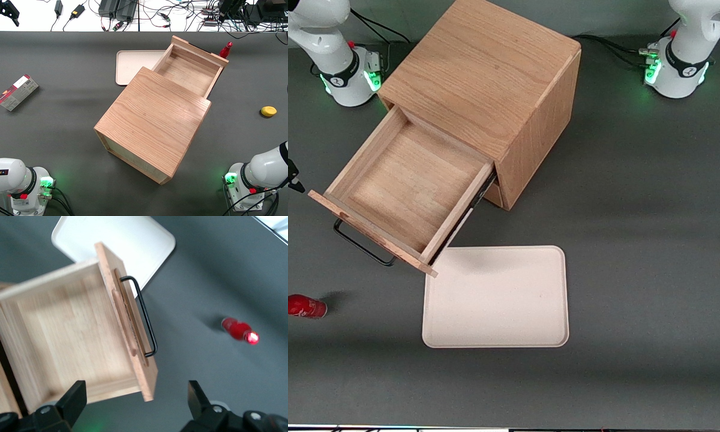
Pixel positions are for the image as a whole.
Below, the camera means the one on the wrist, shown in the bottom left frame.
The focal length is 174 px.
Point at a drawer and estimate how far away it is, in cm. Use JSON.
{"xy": [67, 337], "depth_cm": 44.1}
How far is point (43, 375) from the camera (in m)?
0.457
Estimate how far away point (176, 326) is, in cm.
59.7
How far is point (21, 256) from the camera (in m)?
0.654
